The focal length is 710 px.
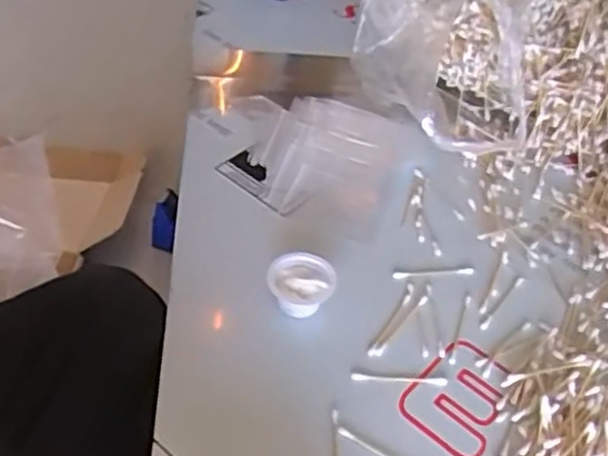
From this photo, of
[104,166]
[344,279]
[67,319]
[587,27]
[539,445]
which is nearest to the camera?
[539,445]

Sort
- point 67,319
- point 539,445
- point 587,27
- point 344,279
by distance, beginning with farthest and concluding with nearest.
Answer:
point 587,27
point 344,279
point 67,319
point 539,445

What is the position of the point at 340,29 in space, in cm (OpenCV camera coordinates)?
(4.9, -26.4, 94.5)

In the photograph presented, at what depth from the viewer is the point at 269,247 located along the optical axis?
0.62 m

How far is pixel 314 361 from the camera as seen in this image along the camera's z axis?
54.4 centimetres

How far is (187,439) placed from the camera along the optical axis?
1.616 feet

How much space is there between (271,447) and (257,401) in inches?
1.55

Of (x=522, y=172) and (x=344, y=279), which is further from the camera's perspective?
(x=522, y=172)

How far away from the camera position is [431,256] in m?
0.63

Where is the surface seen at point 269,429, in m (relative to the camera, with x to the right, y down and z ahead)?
(-0.025, 0.143, 0.504)

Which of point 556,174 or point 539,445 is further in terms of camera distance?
point 556,174

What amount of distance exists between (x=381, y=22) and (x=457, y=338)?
0.38 meters

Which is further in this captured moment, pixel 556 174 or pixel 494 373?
pixel 556 174

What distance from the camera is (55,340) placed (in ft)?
1.74

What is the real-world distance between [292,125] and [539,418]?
1.222 ft

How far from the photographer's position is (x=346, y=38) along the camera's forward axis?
939mm

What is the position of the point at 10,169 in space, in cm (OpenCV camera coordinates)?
(-47.2, -9.4, 115.4)

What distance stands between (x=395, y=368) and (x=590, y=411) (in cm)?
14.6

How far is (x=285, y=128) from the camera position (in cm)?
72.7

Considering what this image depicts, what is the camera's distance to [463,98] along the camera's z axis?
2.636 feet

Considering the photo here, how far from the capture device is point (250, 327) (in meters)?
0.57

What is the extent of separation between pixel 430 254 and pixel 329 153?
0.15 meters

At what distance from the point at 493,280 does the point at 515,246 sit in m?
0.05
